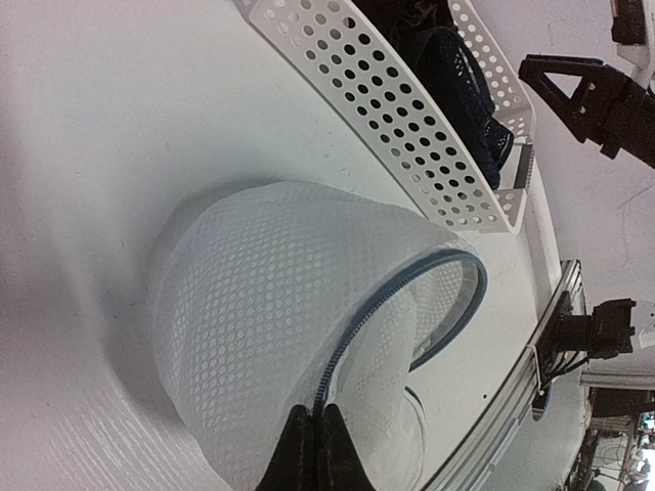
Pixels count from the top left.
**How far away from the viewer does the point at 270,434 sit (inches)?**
4.1 inches.

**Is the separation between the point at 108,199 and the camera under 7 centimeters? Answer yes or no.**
No.

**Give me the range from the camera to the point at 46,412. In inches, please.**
5.2 inches.

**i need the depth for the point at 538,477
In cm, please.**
47.4 centimeters.

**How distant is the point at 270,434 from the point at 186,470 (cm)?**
12.3 centimeters.

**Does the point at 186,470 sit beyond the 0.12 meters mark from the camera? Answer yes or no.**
Yes.

